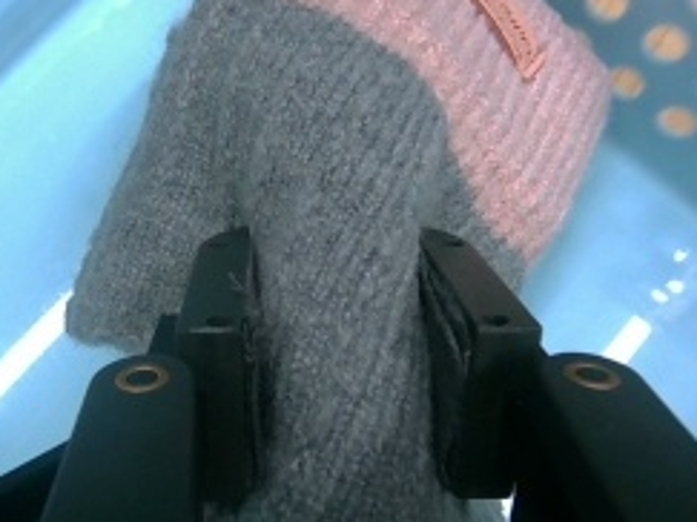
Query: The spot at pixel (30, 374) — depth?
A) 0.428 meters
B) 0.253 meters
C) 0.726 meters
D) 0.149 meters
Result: D)
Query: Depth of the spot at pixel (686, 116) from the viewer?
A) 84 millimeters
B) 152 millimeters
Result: B)
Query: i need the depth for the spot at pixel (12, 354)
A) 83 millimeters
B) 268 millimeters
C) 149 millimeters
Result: C)
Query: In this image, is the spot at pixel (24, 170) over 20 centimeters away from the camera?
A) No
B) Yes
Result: A)
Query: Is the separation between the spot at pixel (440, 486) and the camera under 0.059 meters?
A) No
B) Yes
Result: A)
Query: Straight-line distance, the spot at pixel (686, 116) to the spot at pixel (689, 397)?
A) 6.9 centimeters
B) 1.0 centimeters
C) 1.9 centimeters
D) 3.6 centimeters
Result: A)
